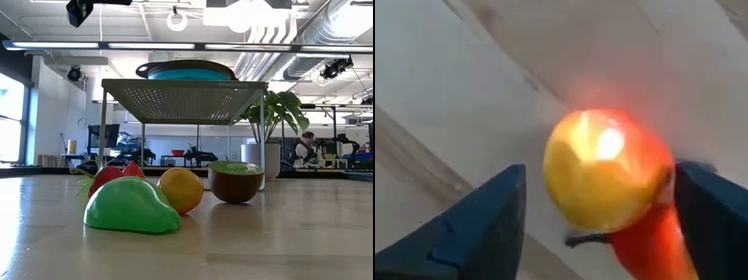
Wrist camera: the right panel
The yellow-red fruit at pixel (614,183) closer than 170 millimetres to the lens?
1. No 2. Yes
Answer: 2
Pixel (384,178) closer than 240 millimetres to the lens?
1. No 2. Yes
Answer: 2
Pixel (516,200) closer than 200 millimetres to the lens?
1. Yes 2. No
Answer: 1
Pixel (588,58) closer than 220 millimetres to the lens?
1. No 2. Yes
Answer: 2
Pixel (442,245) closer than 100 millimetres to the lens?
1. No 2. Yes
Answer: 2
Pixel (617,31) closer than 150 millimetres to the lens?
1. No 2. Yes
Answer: 2
